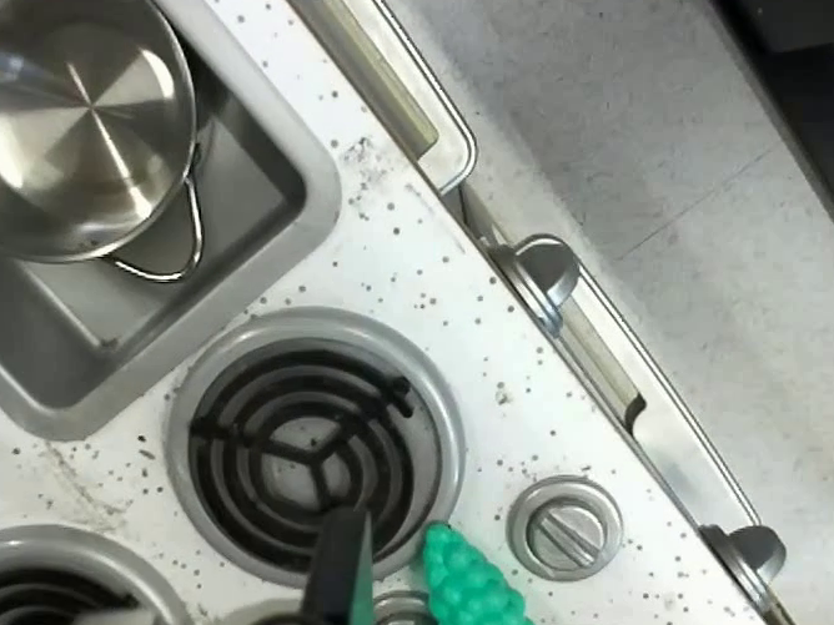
Of the stove located at 316,427 or the silver knob located at 566,523, which would a right-moving sweep hit last?
Answer:
the silver knob
In a mirrored, selfie-style preview of this shot, which way from the silver knob located at 566,523 is the stove located at 316,427: right or left?
Answer:
right
